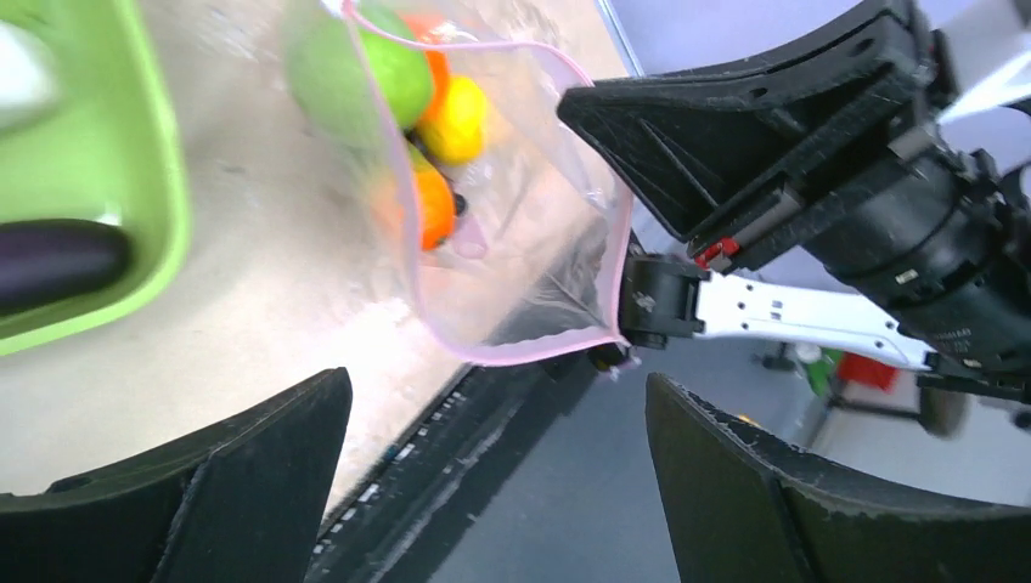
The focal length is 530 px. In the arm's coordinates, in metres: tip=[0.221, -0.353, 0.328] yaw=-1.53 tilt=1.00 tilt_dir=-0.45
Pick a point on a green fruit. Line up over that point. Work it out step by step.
Green fruit: pixel (327, 81)
Where the gripper would land: (268, 321)
Gap right in the picture ≈ -0.002 m
Gap up in the picture ≈ 0.134 m
Picture right, in the arm's axes = (cos(yaw), sin(yaw)) = (cos(-1.53), sin(-1.53)) = (0.041, -0.999)
Picture up, in the arm's axes = (-sin(yaw), cos(yaw)) = (0.999, 0.041)
Move = gap right × picture right + gap up × picture up = -0.002 × (0.041, -0.999) + 0.134 × (0.999, 0.041) = (0.134, 0.007) m
New position = tip + move = (0.221, -0.353) + (0.134, 0.007) = (0.355, -0.346) m
Distance to move = √(0.134² + 0.007²) = 0.134 m
Lined up before moving (within 0.02 m)? 0.134 ≥ 0.02, so no
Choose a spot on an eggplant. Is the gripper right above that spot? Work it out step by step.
Eggplant: pixel (66, 255)
Where the gripper would land: (268, 321)
Gap right in the picture ≈ -0.116 m
Gap up in the picture ≈ 0.045 m
Picture right, in the arm's axes = (cos(yaw), sin(yaw)) = (cos(-1.53), sin(-1.53)) = (0.041, -0.999)
Picture up, in the arm's axes = (-sin(yaw), cos(yaw)) = (0.999, 0.041)
Move = gap right × picture right + gap up × picture up = -0.116 × (0.041, -0.999) + 0.045 × (0.999, 0.041) = (0.040, 0.118) m
New position = tip + move = (0.221, -0.353) + (0.040, 0.118) = (0.261, -0.235) m
Distance to move = √(0.040² + 0.118²) = 0.125 m
Lined up (within 0.02 m)? 0.125 ≥ 0.02, so no
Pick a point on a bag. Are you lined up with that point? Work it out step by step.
Bag: pixel (427, 96)
Where the gripper would land: (268, 321)
Gap right in the picture ≈ 0.060 m
Gap up in the picture ≈ 0.143 m
Picture right, in the arm's axes = (cos(yaw), sin(yaw)) = (cos(-1.53), sin(-1.53)) = (0.041, -0.999)
Picture up, in the arm's axes = (-sin(yaw), cos(yaw)) = (0.999, 0.041)
Move = gap right × picture right + gap up × picture up = 0.060 × (0.041, -0.999) + 0.143 × (0.999, 0.041) = (0.145, -0.054) m
New position = tip + move = (0.221, -0.353) + (0.145, -0.054) = (0.366, -0.407) m
Distance to move = √(0.145² + (-0.054)²) = 0.155 m
Lined up (within 0.02 m)? 0.155 ≥ 0.02, so no
